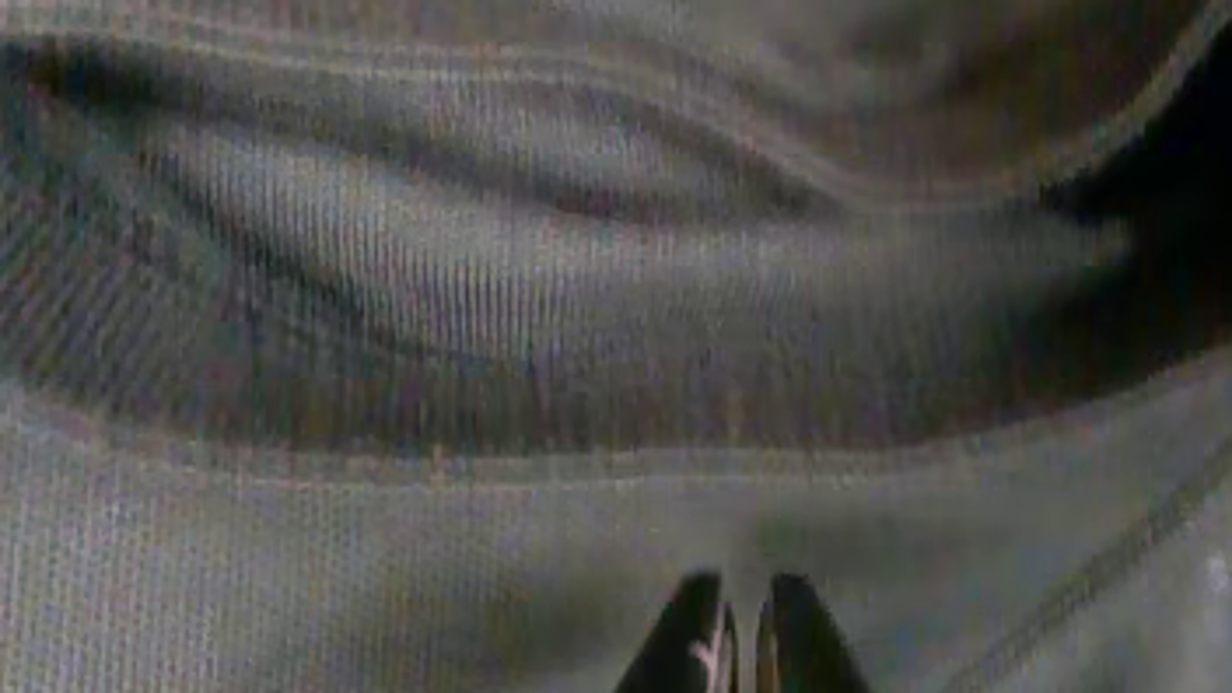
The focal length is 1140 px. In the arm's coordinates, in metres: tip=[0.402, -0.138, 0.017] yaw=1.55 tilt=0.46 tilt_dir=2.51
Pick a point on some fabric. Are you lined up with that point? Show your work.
Fabric: at (481, 148)
Going straight down, the gripper lands at: (682, 527)
Offset right in the image: about -0.020 m
Offset up in the image: about 0.040 m
Image right, in the arm's axes = (cos(yaw), sin(yaw)) = (cos(1.55), sin(1.55)) = (0.021, 1.000)
Image up, in the arm's axes = (-sin(yaw), cos(yaw)) = (-1.000, 0.021)
Move = offset right * image right + offset up * image up = -0.020 * (0.021, 1.000) + 0.040 * (-1.000, 0.021) = (-0.040, -0.019) m
Goal = tip + move = (0.402, -0.138) + (-0.040, -0.019) = (0.362, -0.157) m
Length of the move = sqrt((-0.040)^2 + (-0.019)^2) = 0.044 m
Lined up (within 0.02 m)? 0.044 >= 0.02, so no
